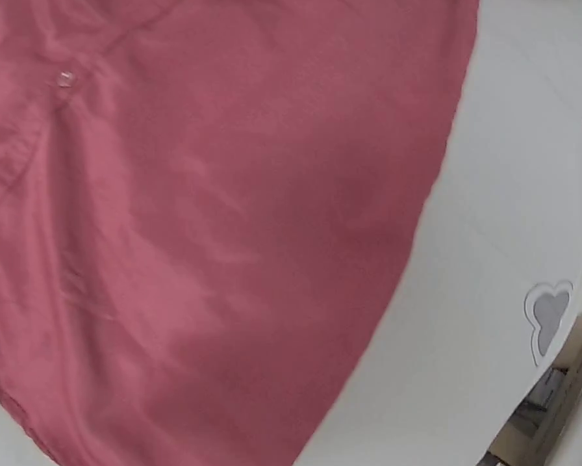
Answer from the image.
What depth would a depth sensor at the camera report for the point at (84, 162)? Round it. 17cm
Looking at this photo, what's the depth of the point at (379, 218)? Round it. 16cm
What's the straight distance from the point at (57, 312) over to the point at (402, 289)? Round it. 17cm
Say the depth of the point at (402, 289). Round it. 15cm
